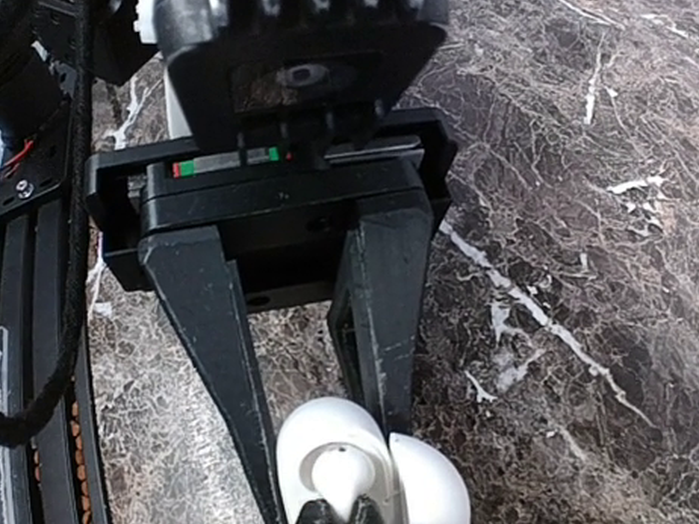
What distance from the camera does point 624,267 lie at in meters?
0.237

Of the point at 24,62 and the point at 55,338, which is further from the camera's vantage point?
the point at 24,62

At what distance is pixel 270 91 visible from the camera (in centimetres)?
6.7

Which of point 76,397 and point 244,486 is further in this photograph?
point 76,397

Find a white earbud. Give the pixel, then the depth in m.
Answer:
(336, 468), 0.095 m

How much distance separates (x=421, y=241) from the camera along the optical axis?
12.5 cm

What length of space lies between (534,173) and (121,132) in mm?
288

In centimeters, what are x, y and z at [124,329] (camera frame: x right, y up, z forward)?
(-12.0, -3.6, 25.8)

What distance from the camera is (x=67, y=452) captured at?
223 millimetres

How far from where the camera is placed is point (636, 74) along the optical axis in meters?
0.314

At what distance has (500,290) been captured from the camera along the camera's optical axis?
0.242m

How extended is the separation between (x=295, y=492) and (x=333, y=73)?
0.264ft

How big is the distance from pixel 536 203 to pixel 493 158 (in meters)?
0.039

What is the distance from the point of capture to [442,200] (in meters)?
0.150

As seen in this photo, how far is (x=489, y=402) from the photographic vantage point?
213 millimetres

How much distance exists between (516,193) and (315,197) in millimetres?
180

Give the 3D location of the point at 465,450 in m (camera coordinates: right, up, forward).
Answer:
(0.049, -0.079, 0.204)

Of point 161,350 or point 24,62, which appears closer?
point 161,350
